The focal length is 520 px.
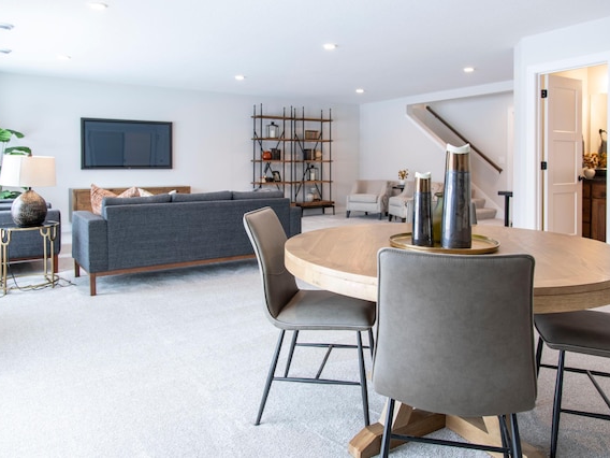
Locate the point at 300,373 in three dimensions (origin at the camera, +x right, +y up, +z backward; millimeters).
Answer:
(-23, -704, -2532)

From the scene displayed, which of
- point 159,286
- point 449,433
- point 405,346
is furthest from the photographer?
point 159,286

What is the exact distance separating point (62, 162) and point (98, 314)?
4968 millimetres

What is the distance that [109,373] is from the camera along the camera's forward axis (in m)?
2.55

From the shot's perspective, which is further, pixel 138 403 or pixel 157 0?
pixel 157 0

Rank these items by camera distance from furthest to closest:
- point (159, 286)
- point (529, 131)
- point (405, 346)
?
point (529, 131) > point (159, 286) > point (405, 346)

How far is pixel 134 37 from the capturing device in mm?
5213

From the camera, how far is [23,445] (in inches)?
74.6

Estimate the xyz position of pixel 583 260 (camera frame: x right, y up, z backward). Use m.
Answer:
(0.91, -0.10, -1.68)

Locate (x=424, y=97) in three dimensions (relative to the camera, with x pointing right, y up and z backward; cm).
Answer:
(216, 237, -934)

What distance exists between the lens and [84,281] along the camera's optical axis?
458cm

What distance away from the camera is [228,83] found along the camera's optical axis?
26.7 feet

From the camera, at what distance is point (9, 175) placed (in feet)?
13.2

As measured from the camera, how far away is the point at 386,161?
10415 mm

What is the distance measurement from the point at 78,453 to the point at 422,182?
154cm

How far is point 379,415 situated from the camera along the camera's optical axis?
2.11 meters

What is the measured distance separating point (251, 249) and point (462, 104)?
21.6 feet

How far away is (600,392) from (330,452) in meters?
1.13

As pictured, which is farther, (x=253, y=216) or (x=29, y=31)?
(x=29, y=31)

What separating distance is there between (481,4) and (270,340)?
10.4 ft

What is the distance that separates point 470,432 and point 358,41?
14.5ft

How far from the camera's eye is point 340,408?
2.18 m

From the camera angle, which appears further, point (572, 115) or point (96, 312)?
point (572, 115)
